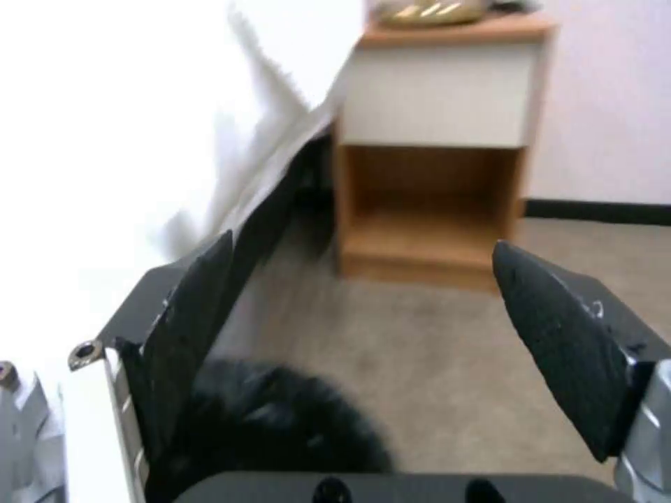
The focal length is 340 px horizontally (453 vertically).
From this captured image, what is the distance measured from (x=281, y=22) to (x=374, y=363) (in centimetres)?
50.1

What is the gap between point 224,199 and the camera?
1.144 ft

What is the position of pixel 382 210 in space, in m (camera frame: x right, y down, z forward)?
(0.137, -0.087, 0.993)

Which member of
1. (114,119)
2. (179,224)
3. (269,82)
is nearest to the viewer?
(114,119)

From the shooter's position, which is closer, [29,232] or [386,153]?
[29,232]

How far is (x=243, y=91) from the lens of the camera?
1.207ft

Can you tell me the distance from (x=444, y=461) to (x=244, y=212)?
0.425m

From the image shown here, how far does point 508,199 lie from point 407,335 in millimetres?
318

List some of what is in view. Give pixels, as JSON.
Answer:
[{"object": "black bag", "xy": [280, 425]}]

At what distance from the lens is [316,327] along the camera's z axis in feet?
2.540

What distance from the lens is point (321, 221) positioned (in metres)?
1.102

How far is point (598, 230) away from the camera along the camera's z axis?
97.1 cm

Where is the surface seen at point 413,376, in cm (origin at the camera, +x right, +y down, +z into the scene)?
(15.2, 18.5, 66.4)

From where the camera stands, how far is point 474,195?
1010 mm

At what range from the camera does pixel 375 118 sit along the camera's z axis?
0.709 metres

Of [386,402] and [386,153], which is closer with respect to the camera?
[386,402]

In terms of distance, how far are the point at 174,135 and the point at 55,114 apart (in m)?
0.085

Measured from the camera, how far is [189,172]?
272 millimetres
